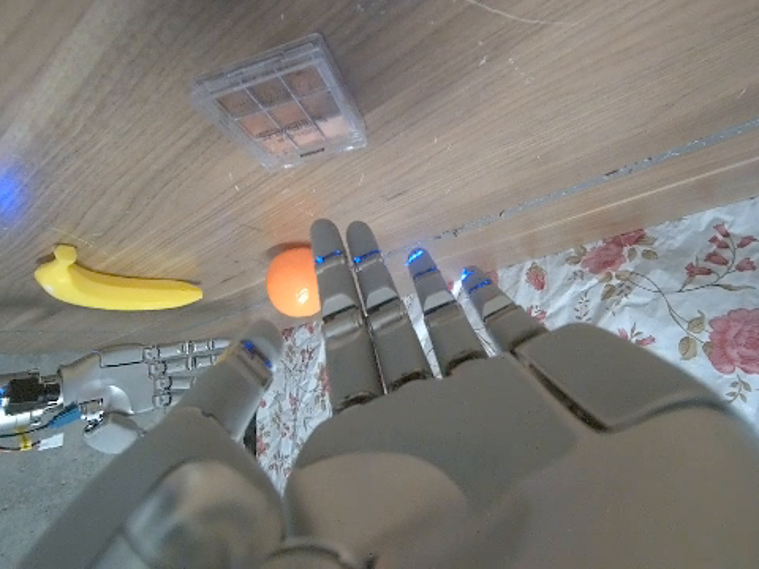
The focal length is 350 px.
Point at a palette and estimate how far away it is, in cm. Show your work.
Location: (283, 116)
Edges: (228, 133), (343, 88)
Size in the image = √((343 - 228)² + (133 - 88)²) = 123 px
True size ≈ 7.1 cm
Distance = focal length × true size / size in the image = 350 × 7.1 / 123 = 20.2 cm
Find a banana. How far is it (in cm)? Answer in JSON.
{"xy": [117, 283], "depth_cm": 39.7}
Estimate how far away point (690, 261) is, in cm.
52.0
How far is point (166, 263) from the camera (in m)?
0.39
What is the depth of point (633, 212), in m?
0.48
